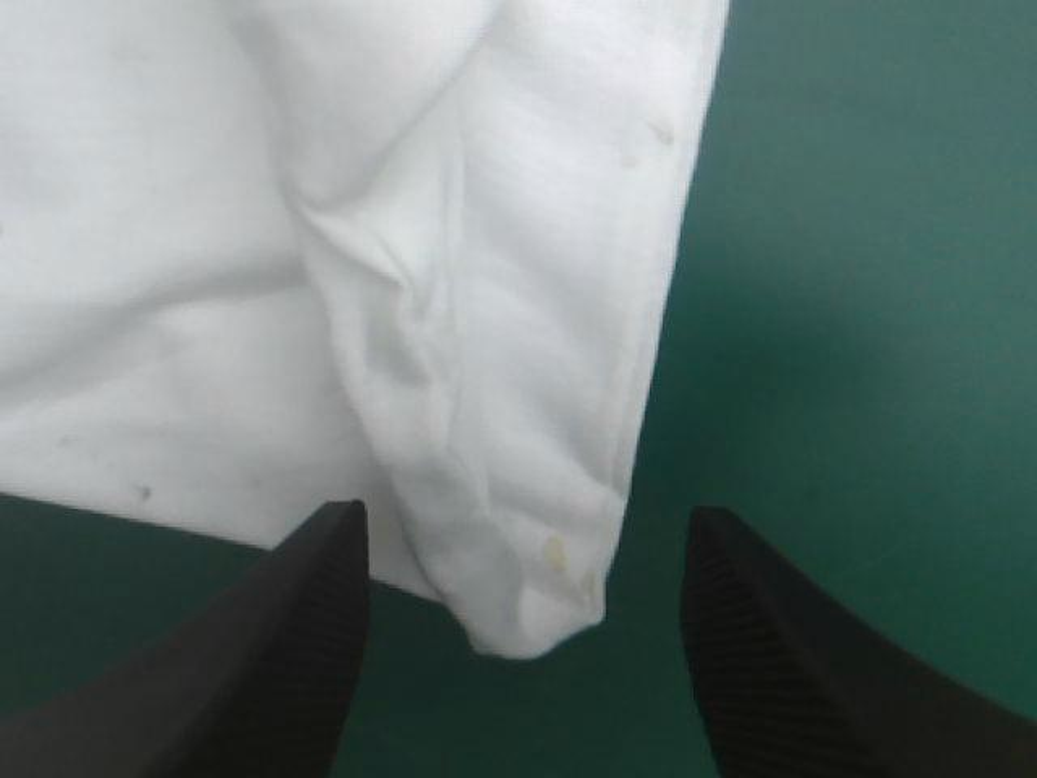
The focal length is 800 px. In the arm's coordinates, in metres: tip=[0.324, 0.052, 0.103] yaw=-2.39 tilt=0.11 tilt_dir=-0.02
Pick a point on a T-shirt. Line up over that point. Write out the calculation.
T-shirt: at (519, 585)
Spot straight below the gripper: (532, 506)
Error right in the image ~ -0.002 m
Error up in the image ~ -0.013 m
Image right, in the arm's axes = (cos(yaw), sin(yaw)) = (cos(-2.39), sin(-2.39)) = (-0.731, -0.683)
Image up, in the arm's axes = (-sin(yaw), cos(yaw)) = (0.683, -0.731)
Move = error right * image right + error up * image up = -0.002 * (-0.731, -0.683) + (-0.013) * (0.683, -0.731) = (-0.007, 0.011) m
Goal = tip + move = (0.324, 0.052) + (-0.007, 0.011) = (0.317, 0.063) m
Distance to move = sqrt((-0.007)**2 + 0.011**2) = 0.013 m
Already lined up (within 0.02 m)? 0.013 < 0.02, so yes
